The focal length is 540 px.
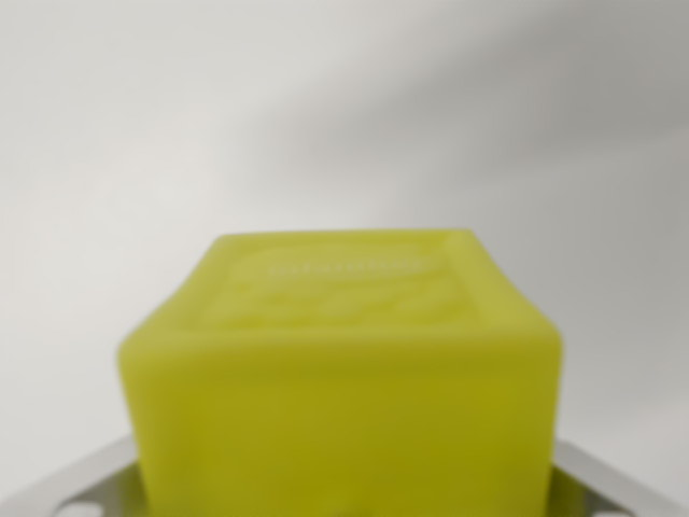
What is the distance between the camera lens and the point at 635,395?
0.306 meters

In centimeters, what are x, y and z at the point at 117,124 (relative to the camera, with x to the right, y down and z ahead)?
(-11.3, -6.6, 26.5)

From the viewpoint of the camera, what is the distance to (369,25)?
25.0 centimetres

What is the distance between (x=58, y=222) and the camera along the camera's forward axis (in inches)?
11.00

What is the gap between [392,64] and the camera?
10.04 inches

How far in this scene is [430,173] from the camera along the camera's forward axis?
0.886ft

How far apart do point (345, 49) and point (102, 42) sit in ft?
0.367

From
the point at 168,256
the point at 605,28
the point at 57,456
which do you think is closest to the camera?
the point at 605,28

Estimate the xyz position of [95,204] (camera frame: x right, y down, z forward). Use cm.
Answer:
(-13.0, -2.8, 27.7)

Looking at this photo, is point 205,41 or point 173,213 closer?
point 205,41

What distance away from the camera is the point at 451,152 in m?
0.267

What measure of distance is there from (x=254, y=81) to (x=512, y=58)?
0.396ft

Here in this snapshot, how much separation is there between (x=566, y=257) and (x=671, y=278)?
0.185ft

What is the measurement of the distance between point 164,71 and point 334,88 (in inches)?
3.15

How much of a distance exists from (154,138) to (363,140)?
10.2 cm

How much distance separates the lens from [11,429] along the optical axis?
315mm

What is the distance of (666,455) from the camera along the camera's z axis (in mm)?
318

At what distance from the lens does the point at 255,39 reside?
252mm

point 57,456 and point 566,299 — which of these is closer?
point 566,299

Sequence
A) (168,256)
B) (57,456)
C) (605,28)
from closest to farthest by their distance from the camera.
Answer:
(605,28), (168,256), (57,456)

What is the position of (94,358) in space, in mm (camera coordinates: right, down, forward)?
(-142, 54, 301)

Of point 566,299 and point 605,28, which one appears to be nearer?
point 605,28

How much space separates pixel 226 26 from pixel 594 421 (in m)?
0.284
